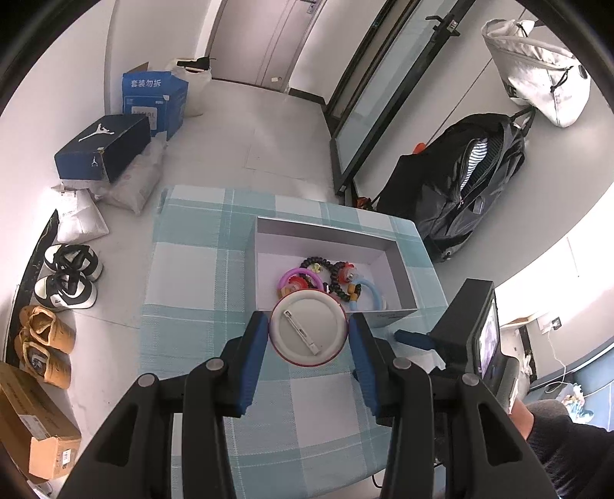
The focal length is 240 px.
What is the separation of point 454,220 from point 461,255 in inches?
5.11

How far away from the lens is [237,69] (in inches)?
61.04

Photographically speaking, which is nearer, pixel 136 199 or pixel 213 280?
pixel 213 280

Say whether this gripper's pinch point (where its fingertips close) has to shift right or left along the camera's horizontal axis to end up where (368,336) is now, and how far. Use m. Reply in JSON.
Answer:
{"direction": "right", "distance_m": 0.027}

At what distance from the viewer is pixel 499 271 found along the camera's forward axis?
40.4cm

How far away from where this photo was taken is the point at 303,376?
8.74 inches

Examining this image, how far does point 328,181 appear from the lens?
1183 millimetres

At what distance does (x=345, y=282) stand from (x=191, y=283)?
0.591 feet

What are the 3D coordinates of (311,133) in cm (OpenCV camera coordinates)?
(3.1, -89.1, 146.3)

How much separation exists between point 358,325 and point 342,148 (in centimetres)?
131.6

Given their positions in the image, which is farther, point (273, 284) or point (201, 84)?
point (201, 84)

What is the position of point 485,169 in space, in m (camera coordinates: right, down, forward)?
(0.376, -0.196, 0.365)

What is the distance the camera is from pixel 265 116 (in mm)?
1389

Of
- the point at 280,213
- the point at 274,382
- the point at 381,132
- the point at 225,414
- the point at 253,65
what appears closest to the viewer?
the point at 225,414

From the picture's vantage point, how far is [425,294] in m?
0.353

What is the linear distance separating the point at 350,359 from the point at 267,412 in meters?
0.111

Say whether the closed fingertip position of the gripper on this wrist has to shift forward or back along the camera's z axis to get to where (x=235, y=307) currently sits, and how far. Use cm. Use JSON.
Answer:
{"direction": "forward", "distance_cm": 10.2}

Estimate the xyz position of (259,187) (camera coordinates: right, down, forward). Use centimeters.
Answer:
(-20.4, -32.0, 97.2)

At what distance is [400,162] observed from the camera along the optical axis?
0.603 meters

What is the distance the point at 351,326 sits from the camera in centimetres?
11.0

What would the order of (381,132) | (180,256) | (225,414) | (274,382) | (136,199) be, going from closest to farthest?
(225,414)
(274,382)
(180,256)
(136,199)
(381,132)

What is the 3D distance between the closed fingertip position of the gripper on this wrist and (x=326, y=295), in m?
0.021

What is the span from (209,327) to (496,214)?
60.3 centimetres

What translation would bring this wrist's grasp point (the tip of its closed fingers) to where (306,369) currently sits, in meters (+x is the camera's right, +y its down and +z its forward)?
(-0.001, 0.076, 0.097)

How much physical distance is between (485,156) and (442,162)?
0.107m

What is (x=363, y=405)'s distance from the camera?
8.83 inches

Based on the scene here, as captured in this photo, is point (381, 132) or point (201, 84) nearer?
point (381, 132)
